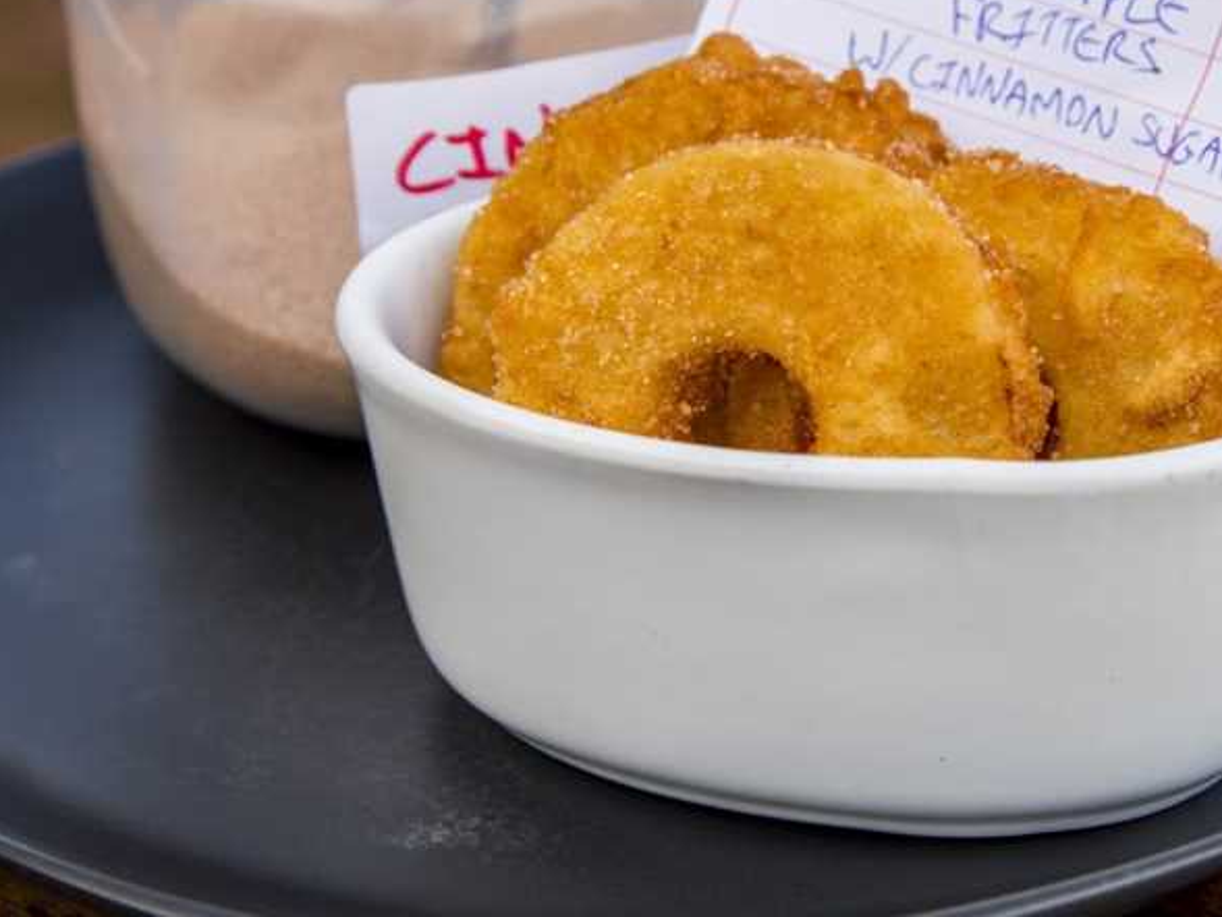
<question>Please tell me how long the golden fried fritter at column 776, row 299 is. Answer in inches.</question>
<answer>2.6 inches</answer>
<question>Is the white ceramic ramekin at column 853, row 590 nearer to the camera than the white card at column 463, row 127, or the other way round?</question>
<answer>the white ceramic ramekin</answer>
